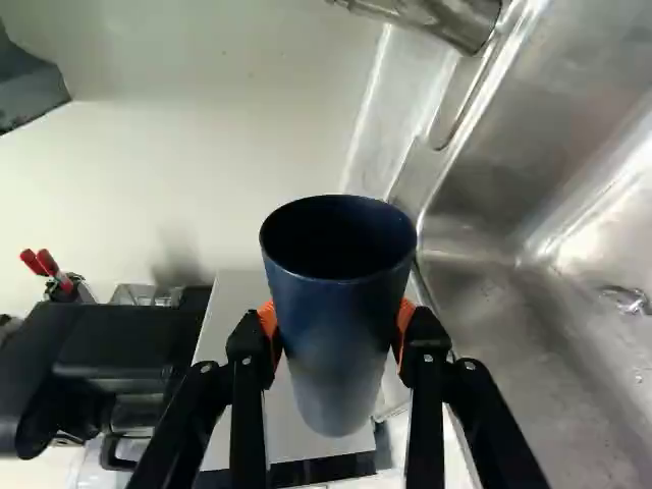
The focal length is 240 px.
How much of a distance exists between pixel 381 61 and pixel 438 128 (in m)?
0.123

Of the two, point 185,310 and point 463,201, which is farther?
point 185,310

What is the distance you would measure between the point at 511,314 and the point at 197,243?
0.607 m

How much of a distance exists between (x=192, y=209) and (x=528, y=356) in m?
0.591

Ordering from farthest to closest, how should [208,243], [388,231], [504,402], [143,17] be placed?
[208,243]
[143,17]
[388,231]
[504,402]

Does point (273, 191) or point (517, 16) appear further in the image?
point (273, 191)

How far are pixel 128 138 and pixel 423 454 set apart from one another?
0.543 m

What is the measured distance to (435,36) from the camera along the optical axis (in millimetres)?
249

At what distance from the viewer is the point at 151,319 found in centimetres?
45.6

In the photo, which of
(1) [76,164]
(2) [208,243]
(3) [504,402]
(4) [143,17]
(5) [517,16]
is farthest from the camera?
(2) [208,243]

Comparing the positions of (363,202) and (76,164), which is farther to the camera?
(76,164)

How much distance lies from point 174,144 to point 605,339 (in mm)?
670

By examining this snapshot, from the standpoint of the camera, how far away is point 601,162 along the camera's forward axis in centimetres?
29.0

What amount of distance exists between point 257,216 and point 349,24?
35.9 centimetres

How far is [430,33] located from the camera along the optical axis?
0.245 meters

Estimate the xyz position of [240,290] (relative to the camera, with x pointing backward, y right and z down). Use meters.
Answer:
(-0.504, -0.195, 0.077)

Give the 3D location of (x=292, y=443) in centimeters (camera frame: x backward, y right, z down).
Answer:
(-35.2, -6.2, 27.7)

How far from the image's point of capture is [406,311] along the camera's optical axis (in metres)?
0.149

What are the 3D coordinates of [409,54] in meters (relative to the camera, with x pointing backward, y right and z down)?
(-0.327, 0.100, -0.271)

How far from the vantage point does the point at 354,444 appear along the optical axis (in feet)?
1.211

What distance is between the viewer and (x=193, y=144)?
0.407m

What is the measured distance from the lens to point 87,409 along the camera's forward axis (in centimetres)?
44.5

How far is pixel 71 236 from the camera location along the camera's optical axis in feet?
1.686
